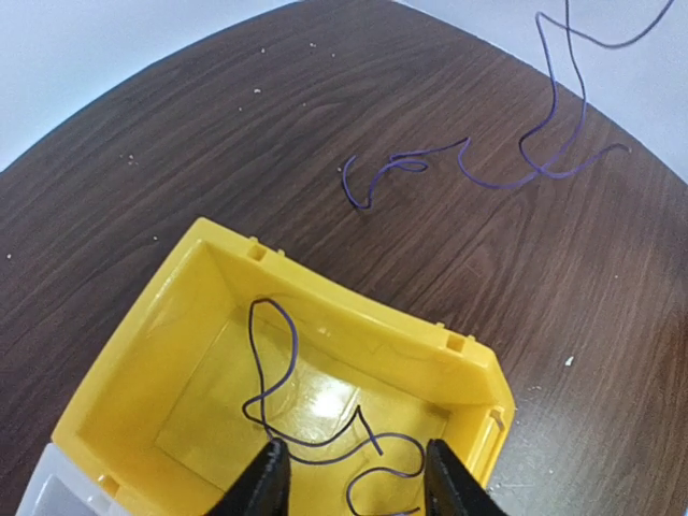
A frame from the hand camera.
Operator: How far laterally do the gripper fingers have to travel to be aligned with the small yellow bin at (x=154, y=427)?
Robot: 4.3 inches to the left.
Operator: How far does the TCP still need to travel forward to reach the level of the small yellow bin at (x=154, y=427)?
Robot: 1.9 inches.
